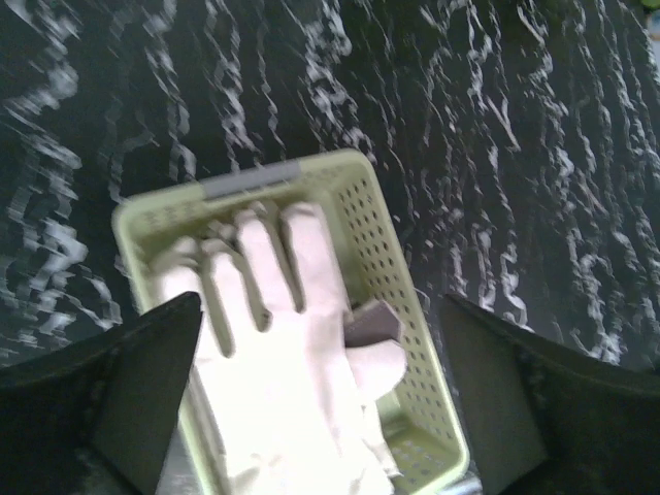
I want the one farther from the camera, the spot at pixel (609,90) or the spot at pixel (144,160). the spot at pixel (609,90)
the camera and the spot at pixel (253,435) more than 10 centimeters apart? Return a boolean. true
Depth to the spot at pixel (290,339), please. 35.1 centimeters
